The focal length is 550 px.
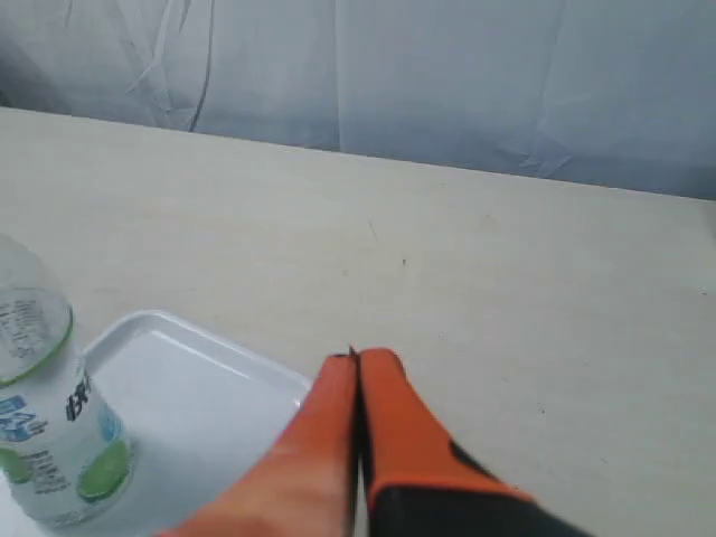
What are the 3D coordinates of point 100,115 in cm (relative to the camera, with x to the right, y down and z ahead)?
(-38.6, -19.7, 83.8)

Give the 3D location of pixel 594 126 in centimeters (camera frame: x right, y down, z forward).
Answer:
(27.9, -14.0, 65.3)

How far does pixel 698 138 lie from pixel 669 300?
238 millimetres

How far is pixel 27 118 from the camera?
2.481ft

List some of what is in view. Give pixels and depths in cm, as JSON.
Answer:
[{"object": "bottle", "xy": [44, 426], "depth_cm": 27.9}, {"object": "tray", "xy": [189, 380], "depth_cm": 43.0}]

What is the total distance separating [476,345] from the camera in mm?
461

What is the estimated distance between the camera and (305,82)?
0.71 m

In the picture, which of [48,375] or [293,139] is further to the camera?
[293,139]

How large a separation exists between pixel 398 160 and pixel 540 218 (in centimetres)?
18.7

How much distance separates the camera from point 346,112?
72.4 cm

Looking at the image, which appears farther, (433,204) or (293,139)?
(293,139)

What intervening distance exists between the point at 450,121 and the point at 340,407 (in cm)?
64.2

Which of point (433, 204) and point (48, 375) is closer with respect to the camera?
point (48, 375)

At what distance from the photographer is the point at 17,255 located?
25.5 cm

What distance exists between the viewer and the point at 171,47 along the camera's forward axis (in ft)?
2.40

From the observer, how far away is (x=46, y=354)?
265mm

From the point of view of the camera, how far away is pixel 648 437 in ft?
1.30

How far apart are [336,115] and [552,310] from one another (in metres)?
0.39
